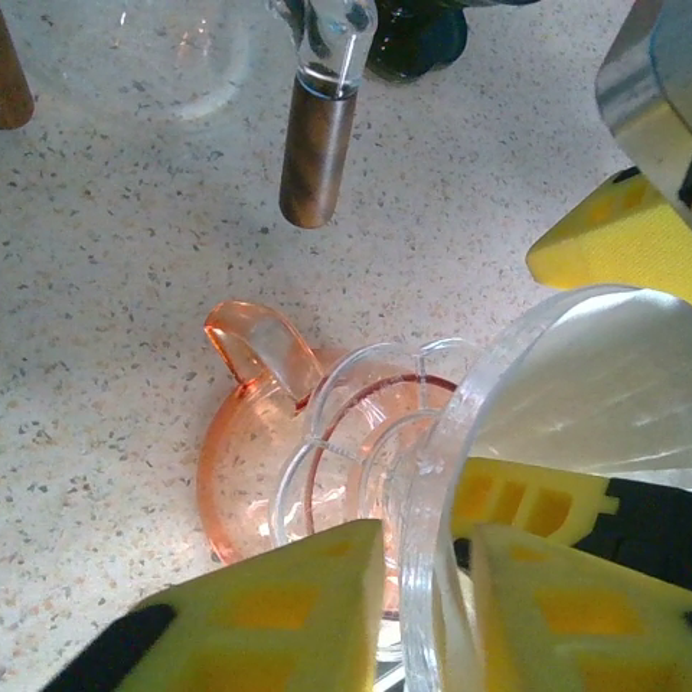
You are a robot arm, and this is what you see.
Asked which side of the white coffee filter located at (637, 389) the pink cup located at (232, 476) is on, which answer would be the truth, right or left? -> left
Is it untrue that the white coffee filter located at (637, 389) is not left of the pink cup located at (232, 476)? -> no
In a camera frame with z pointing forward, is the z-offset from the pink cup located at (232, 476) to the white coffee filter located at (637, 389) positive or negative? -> negative
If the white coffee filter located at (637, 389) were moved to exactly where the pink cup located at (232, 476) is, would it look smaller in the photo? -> yes
